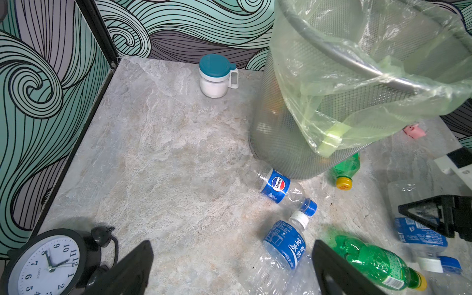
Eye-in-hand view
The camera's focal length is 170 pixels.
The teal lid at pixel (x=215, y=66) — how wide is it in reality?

84 millimeters

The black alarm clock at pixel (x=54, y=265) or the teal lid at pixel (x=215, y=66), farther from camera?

The teal lid

